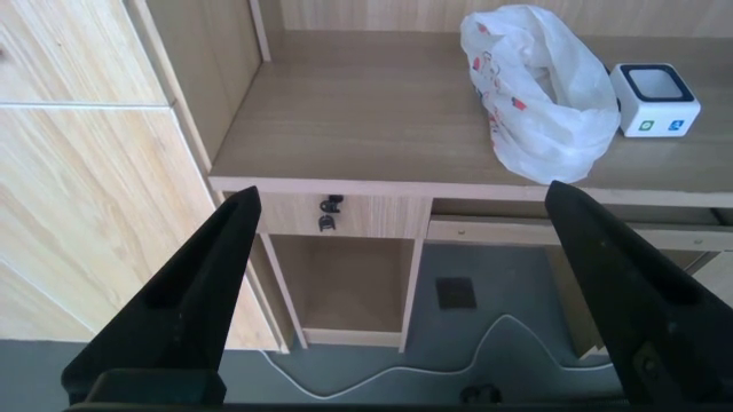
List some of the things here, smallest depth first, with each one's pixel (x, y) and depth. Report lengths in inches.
- wooden cabinet: [53, 50], 15.3 in
- white plastic bag: [551, 104], 17.4 in
- white box: [655, 100], 21.7 in
- wooden cabinet: [336, 290], 40.2 in

